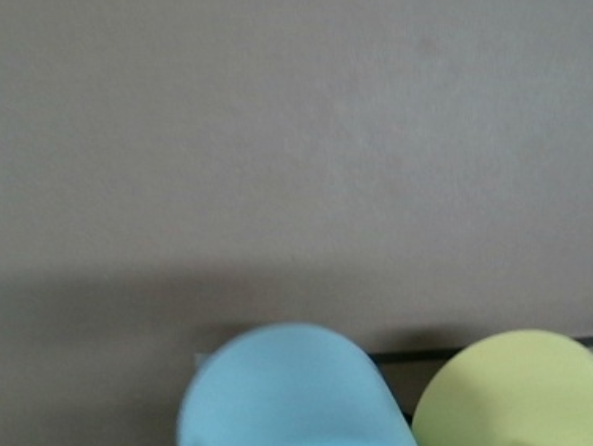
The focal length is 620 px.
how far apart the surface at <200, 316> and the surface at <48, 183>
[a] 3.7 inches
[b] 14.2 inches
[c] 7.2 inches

a

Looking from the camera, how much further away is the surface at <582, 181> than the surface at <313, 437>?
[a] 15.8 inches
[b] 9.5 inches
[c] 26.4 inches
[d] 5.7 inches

d

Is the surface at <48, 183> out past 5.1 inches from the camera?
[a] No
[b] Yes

b

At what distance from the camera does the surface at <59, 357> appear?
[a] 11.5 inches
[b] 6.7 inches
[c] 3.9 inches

a

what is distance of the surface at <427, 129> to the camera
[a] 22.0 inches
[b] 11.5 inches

b

